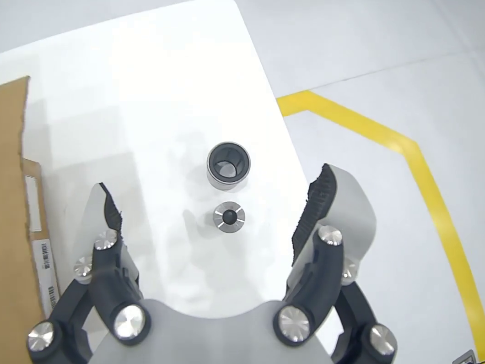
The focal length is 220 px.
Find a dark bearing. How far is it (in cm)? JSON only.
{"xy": [228, 160], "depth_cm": 31.2}
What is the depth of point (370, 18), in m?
1.13
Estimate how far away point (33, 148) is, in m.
0.32
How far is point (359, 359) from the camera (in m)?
0.06
